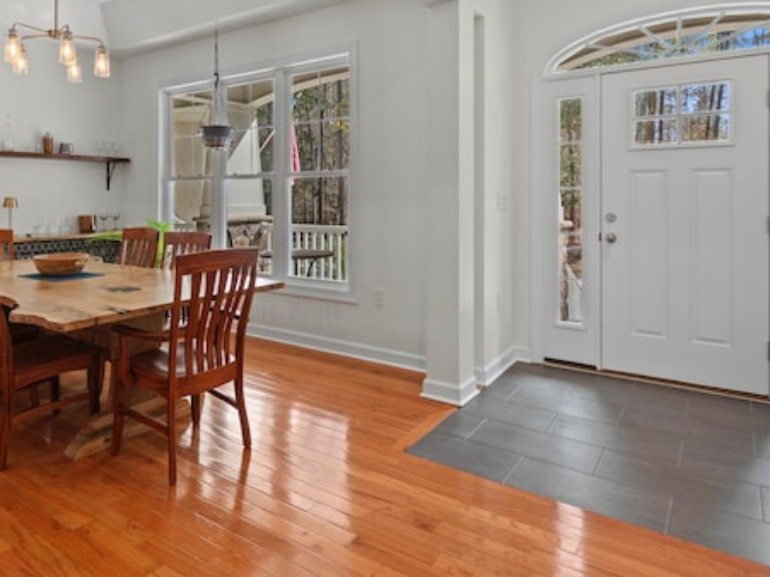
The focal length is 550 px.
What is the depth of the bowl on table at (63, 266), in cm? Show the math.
Opposite edges: (33, 263), (87, 261)
Physical size ~ 32.5 cm
Size in pixels = sqrt((87 - 33)**2 + (263 - 261)**2) = 54 px
Distance from the camera = focal length * physical size / size in pixels = 550 * 32.5 / 54 = 331.0 cm
